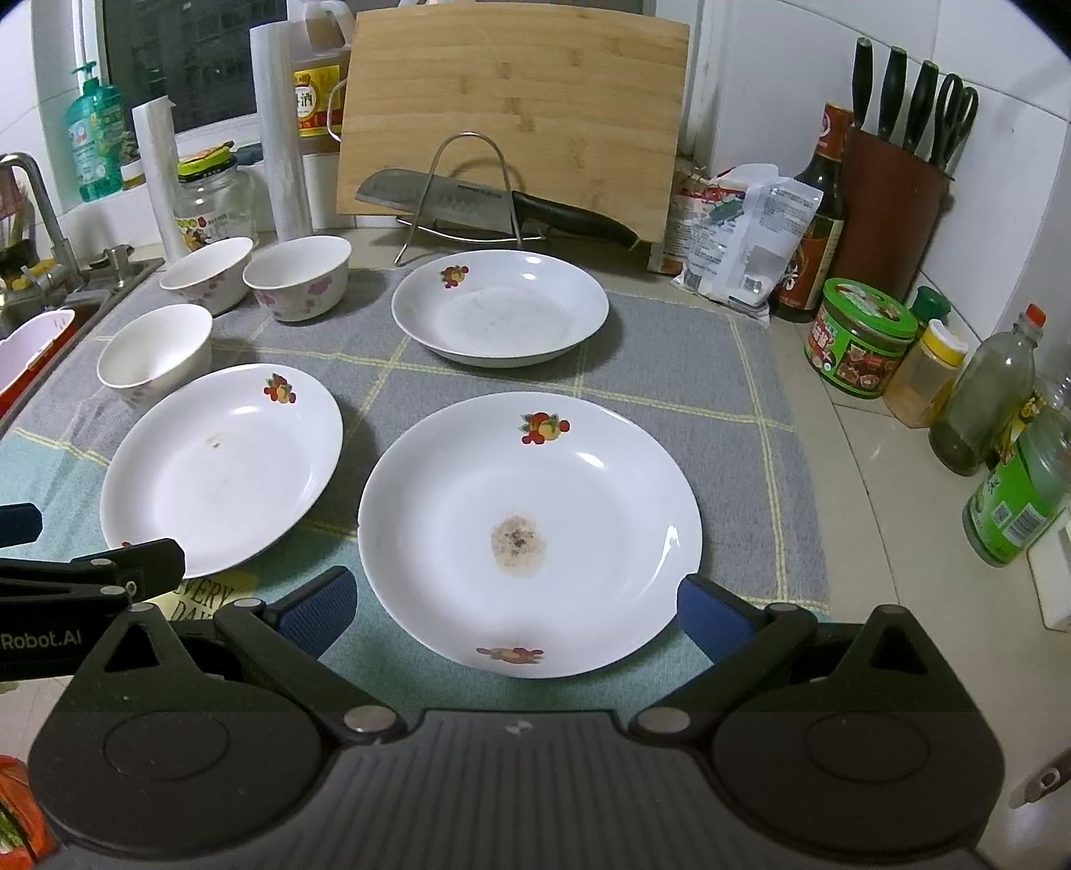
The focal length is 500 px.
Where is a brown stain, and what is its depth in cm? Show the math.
Position in the image: (529, 529)
Endpoints: (494, 559), (538, 532)
Size in the image = √((538 - 494)² + (559 - 532)²) = 52 px
Physical size ≈ 2.9 cm
Depth = focal length · physical size / size in the image = 500 · 2.9 / 52 = 27.9 cm
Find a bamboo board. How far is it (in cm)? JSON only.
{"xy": [516, 114], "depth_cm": 41.1}
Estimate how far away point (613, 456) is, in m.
0.301
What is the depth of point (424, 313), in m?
0.416
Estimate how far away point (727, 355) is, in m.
0.408
